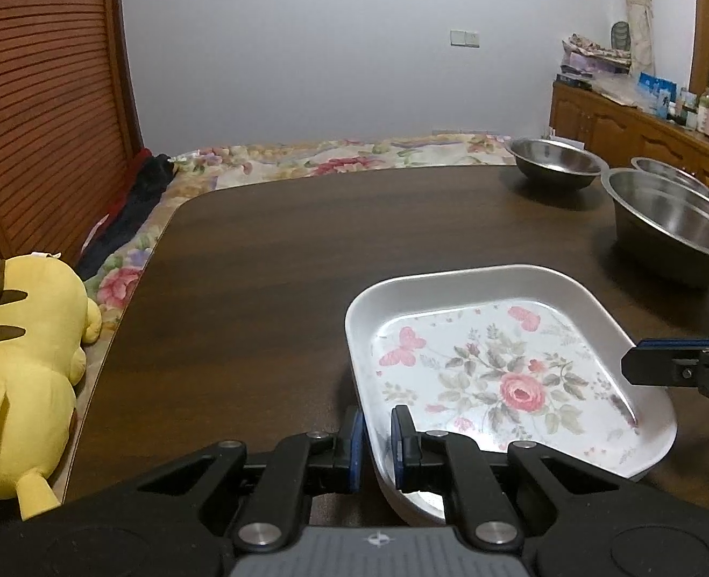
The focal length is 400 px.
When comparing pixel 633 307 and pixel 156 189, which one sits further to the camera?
pixel 156 189

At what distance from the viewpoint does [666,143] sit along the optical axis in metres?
1.154

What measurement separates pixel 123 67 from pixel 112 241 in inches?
23.92

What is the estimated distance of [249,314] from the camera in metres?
0.253

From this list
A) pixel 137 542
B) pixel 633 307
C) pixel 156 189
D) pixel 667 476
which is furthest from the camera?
pixel 156 189

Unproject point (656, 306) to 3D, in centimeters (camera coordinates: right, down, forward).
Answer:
(22.6, 0.9, 23.8)

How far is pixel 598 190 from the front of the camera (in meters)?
0.415

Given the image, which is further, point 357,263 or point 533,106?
point 533,106

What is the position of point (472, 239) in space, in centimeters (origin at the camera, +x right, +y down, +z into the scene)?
(9.5, -4.1, 31.6)

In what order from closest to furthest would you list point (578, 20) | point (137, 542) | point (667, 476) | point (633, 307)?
point (137, 542) < point (667, 476) < point (633, 307) < point (578, 20)

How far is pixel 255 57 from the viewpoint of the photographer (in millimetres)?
1738

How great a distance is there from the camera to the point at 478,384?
0.185 meters

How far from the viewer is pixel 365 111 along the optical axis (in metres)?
1.972

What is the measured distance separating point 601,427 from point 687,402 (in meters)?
0.077

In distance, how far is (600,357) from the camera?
186 millimetres

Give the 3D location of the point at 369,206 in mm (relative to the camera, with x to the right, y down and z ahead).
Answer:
(14, -78, 373)

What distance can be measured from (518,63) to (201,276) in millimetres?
2240

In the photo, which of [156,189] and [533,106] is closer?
[156,189]

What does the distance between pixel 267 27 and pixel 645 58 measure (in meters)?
1.924

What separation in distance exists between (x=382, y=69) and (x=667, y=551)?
215.9cm

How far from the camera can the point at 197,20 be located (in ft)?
5.132

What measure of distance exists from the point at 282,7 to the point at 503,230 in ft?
6.269

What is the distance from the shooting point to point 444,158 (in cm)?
124.7
